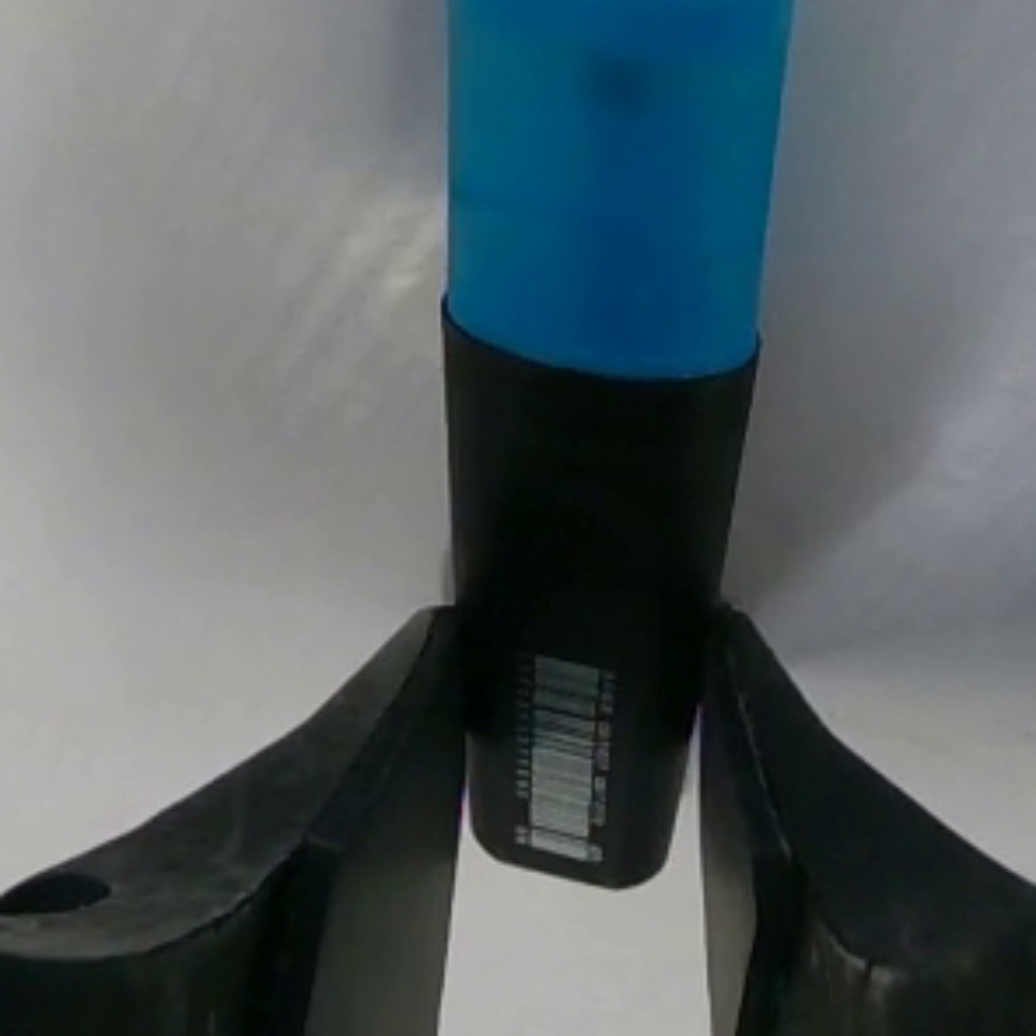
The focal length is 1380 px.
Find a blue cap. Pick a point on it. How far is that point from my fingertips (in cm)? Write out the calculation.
Where the fingertips would meet: at (582, 646), depth: about 14.9 cm
Blue cap: at (617, 40), depth: about 9.6 cm
Forward = object depth - fingertip depth = 9.6 - 14.9 = -5.3 cm
Right of the fingertips: about 0.5 cm
Down from the fingertips: about -4.9 cm
Straight-line distance = sqrt(forward^2 + right^2 + down^2) = sqrt((-5.3)^2 + 0.5^2 + (-4.9)^2) = 7.2 cm
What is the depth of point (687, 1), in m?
0.095
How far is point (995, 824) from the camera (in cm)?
16.0
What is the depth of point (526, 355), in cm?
11.3
